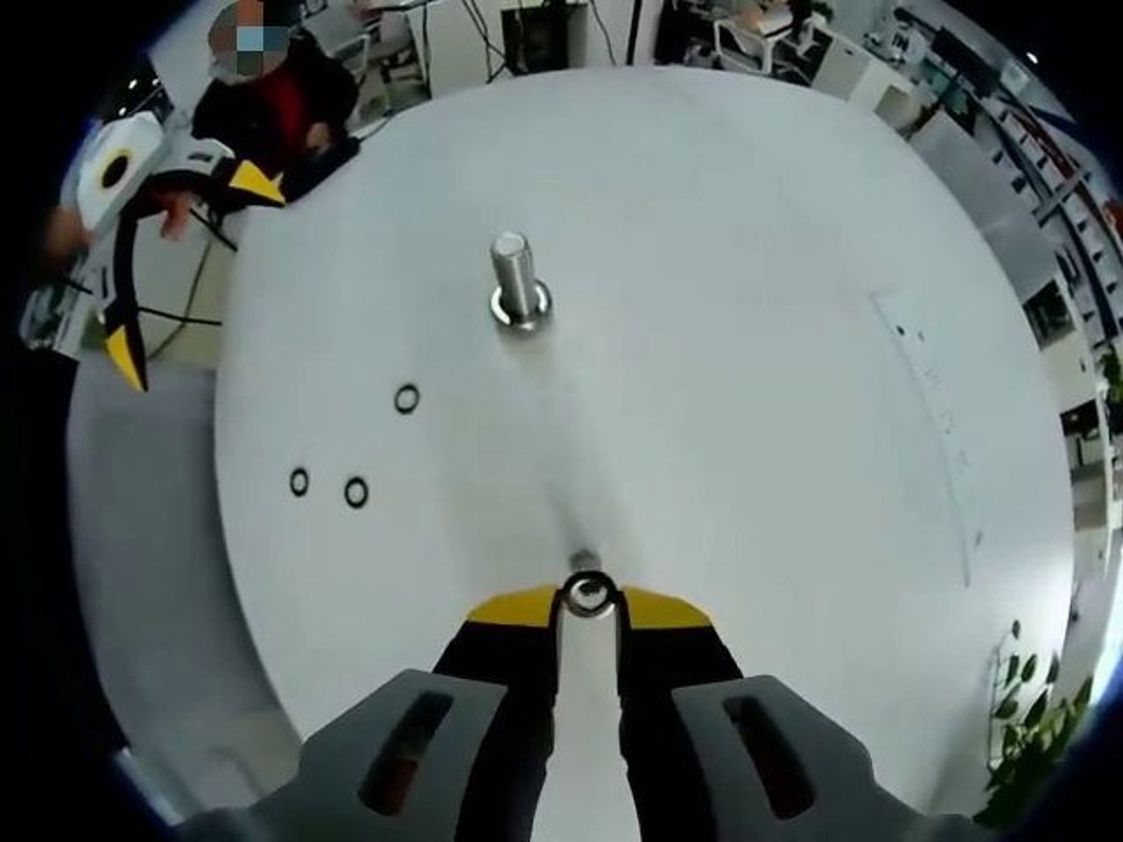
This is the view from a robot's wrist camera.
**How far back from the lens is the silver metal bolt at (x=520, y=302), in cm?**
19.0

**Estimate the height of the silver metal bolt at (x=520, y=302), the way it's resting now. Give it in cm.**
6.7

